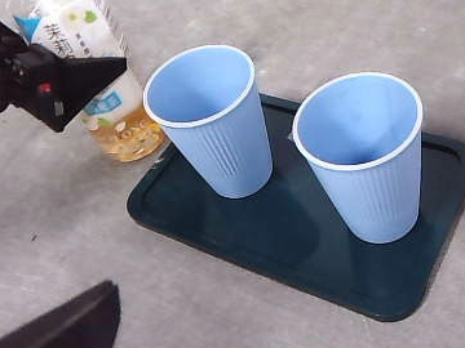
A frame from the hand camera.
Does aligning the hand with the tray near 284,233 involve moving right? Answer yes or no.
no

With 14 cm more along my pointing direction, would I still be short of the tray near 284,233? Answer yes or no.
yes

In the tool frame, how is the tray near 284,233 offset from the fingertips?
left by 2.7 cm / down by 14.5 cm / forward by 29.2 cm

